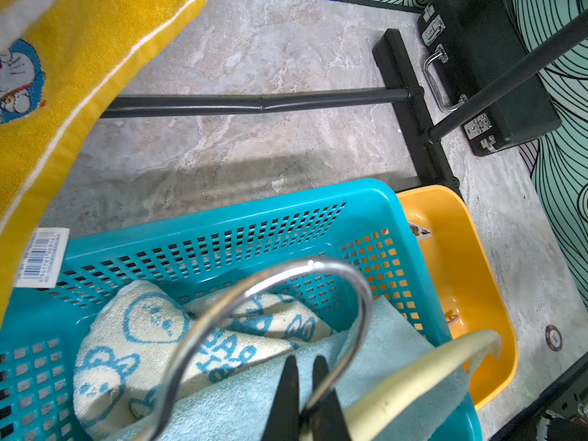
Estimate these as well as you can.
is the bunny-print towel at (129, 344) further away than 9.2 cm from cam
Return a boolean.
True
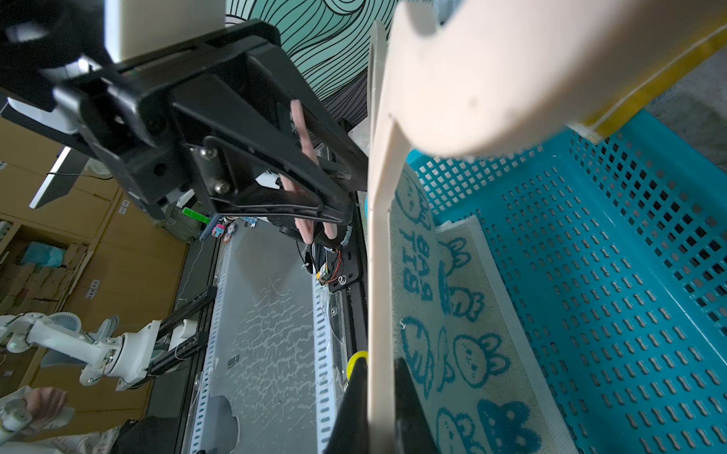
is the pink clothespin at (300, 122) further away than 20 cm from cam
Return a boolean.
False
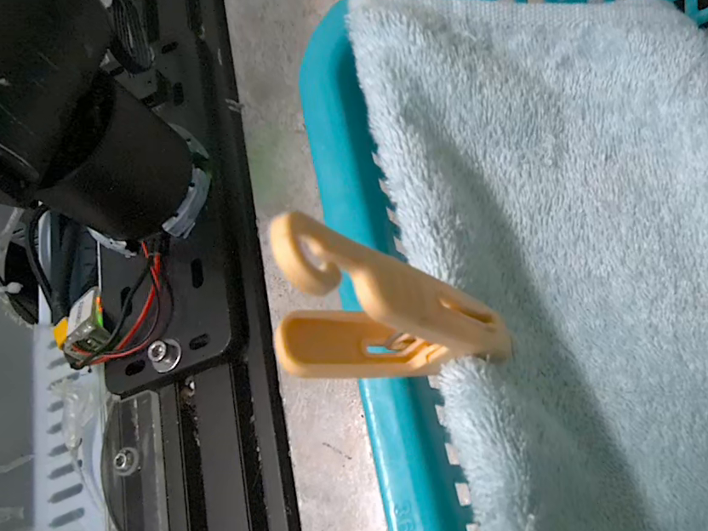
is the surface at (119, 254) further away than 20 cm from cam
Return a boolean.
True
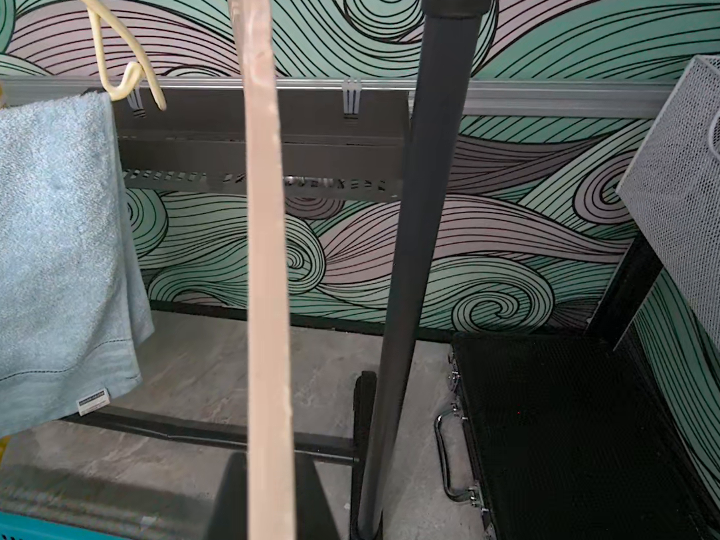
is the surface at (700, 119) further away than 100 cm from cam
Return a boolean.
False
